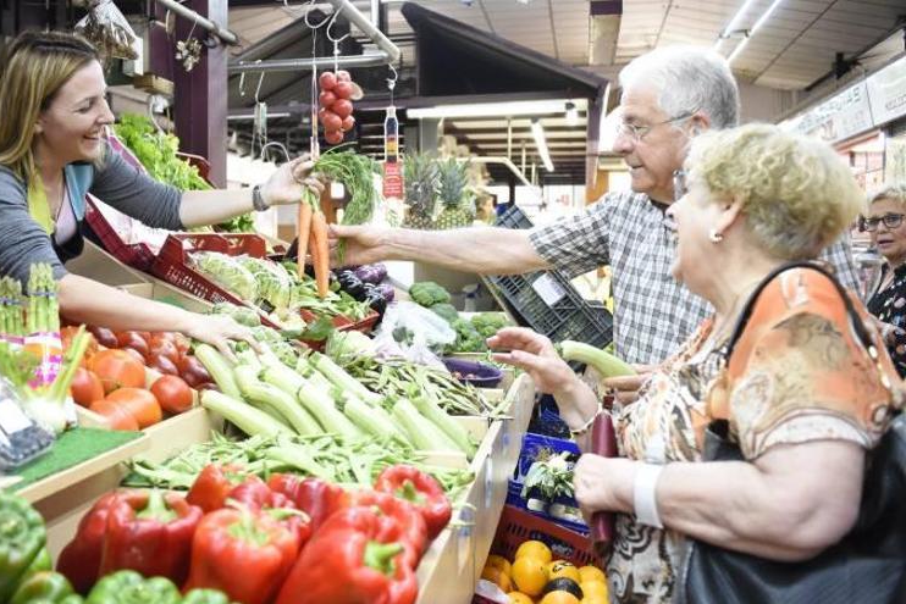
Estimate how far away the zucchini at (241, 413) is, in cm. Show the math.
Edge pixels: (203, 391), (285, 434)
Physical size ≈ 26.9 cm
Apparent size = sqrt((285 - 203)^2 + (434 - 391)^2) = 93 px
Focal length ≈ 890 px
Depth = focal length * physical size / apparent size = 890 * 26.9 / 93 = 257.4 cm
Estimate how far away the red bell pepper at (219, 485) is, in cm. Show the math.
Edge pixels: (240, 465), (203, 511)
Physical size ≈ 11.8 cm
Apparent size = sqrt((240 - 203)^2 + (511 - 465)^2) = 59 px
Depth = focal length * physical size / apparent size = 890 * 11.8 / 59 = 178.0 cm
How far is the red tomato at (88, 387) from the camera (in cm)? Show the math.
Edge pixels: (86, 368), (87, 407)
Physical size ≈ 9.9 cm
Apparent size = sqrt((87 - 86)^2 + (407 - 368)^2) = 39 px
Depth = focal length * physical size / apparent size = 890 * 9.9 / 39 = 225.9 cm
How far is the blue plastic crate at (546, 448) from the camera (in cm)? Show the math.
Edge pixels: (512, 476), (579, 449)
Physical size ≈ 31.5 cm
Apparent size = sqrt((579 - 512)^2 + (476 - 449)^2) = 72 px
Depth = focal length * physical size / apparent size = 890 * 31.5 / 72 = 389.4 cm
